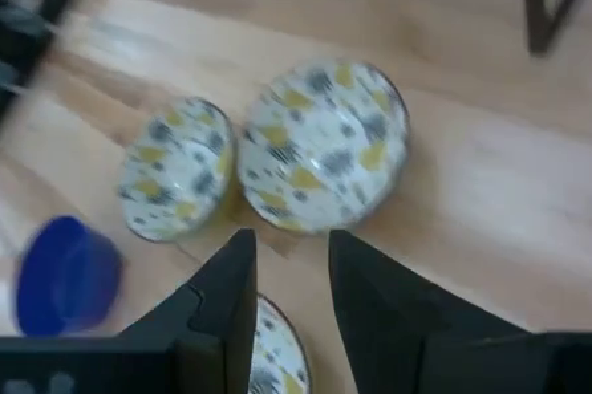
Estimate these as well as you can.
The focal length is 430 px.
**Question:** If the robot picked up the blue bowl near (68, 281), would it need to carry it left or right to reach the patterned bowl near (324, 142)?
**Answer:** Right.

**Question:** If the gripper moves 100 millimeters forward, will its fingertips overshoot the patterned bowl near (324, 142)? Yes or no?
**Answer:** No.

